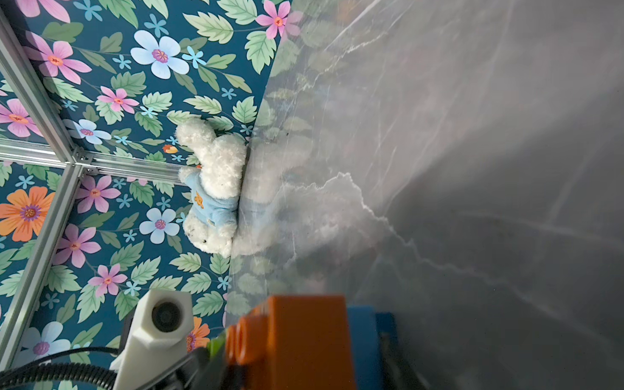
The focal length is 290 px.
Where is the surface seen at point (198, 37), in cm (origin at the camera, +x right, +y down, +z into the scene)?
(-17.4, -22.5, 42.1)

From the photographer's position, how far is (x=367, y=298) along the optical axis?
125mm

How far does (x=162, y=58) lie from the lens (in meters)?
0.449

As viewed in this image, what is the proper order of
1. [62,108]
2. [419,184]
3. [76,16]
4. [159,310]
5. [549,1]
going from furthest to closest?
1. [62,108]
2. [76,16]
3. [159,310]
4. [419,184]
5. [549,1]

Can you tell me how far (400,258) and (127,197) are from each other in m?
0.776

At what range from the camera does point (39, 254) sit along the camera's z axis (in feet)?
1.890

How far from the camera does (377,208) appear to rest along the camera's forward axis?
0.413ft

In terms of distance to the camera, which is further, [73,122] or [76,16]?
[73,122]

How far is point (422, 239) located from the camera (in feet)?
0.328

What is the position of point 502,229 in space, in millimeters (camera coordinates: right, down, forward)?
(49, 8, 75)

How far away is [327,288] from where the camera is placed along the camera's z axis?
161 mm

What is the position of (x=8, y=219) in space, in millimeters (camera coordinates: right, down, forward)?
(-662, 48, 598)

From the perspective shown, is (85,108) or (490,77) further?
(85,108)

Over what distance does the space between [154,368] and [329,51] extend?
0.226 meters

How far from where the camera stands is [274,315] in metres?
0.071

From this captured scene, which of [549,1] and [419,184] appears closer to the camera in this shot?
[549,1]

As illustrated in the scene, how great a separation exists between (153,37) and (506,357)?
1.714 ft

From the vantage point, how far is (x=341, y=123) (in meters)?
0.168

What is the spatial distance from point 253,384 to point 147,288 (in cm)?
69.9

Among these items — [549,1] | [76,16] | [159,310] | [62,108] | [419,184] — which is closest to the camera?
[549,1]

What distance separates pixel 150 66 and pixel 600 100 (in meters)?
0.553

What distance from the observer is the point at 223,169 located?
0.543 m

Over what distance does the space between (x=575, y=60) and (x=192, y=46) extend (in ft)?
1.584
